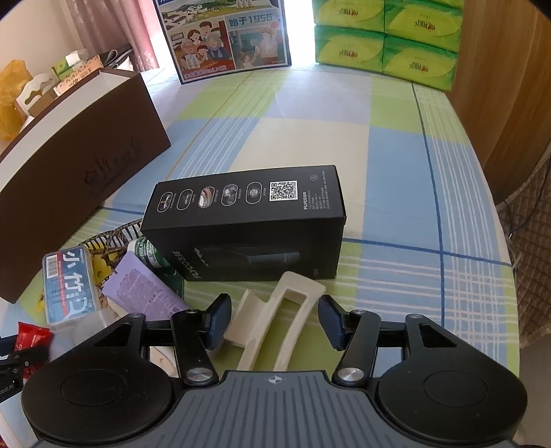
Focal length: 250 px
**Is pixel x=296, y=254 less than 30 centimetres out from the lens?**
yep

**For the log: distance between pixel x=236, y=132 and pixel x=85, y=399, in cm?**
32.5 centimetres

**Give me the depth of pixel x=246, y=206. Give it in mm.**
146 millimetres

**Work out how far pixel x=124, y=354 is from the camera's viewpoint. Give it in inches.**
2.3 inches

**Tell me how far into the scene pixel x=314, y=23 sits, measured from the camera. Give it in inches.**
13.5 inches

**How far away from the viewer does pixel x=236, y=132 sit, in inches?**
12.3 inches

